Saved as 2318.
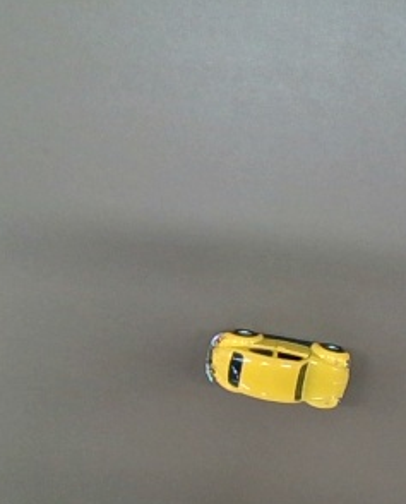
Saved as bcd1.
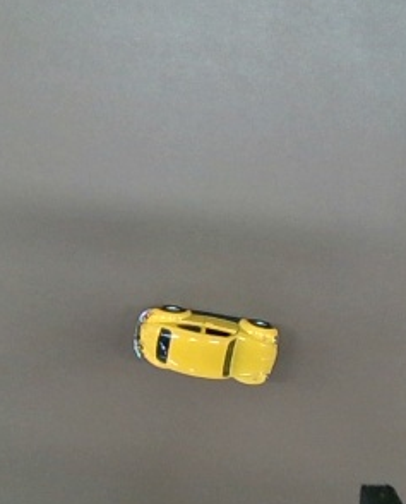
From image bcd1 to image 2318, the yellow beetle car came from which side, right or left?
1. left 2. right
1
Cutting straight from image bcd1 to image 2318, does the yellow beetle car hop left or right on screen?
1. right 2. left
1
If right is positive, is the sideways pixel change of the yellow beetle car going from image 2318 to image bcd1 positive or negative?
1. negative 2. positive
1
